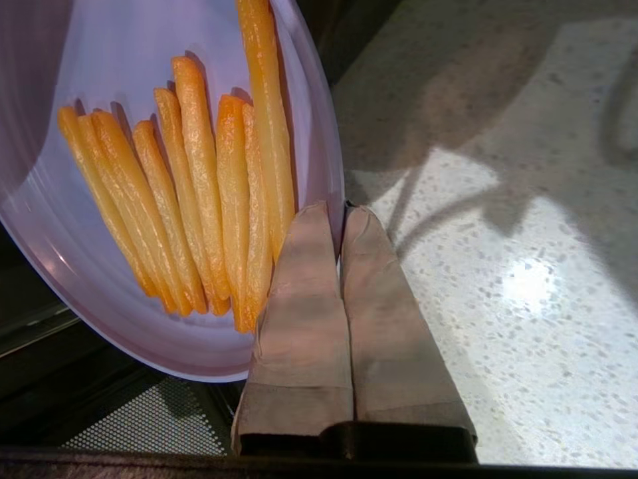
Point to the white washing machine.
I can't spot any white washing machine.

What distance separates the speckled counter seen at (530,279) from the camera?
18.3 cm

